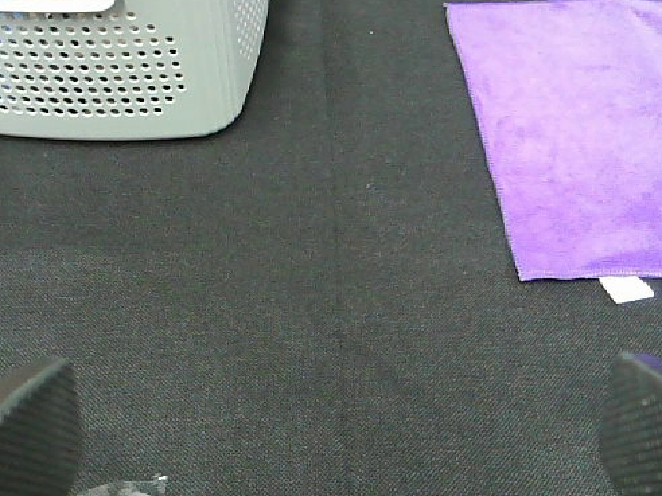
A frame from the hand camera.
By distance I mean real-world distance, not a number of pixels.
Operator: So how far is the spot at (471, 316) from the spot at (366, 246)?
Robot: 7.2 cm
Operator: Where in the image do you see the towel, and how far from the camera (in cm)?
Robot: (626, 139), 44.3 cm
